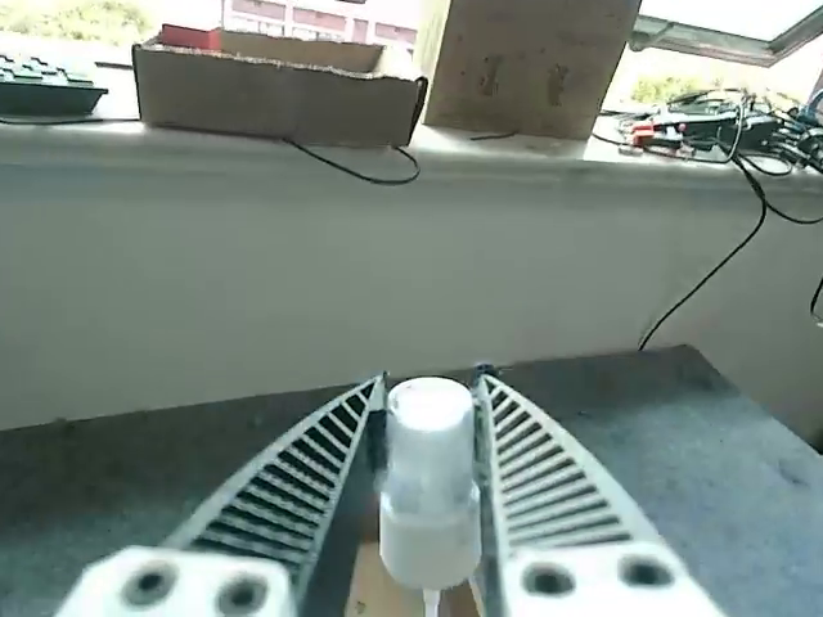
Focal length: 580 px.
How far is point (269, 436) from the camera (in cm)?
53.9
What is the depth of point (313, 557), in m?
0.09
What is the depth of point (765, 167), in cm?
69.2
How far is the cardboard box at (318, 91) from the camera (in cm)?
38.7
